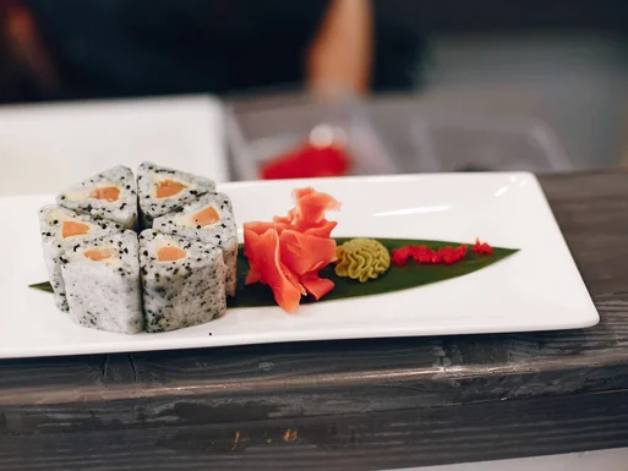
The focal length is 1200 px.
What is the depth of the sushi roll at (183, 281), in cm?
48.7
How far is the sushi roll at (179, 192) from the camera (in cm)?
52.9
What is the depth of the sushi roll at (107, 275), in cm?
48.2
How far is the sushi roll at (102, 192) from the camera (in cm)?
52.4
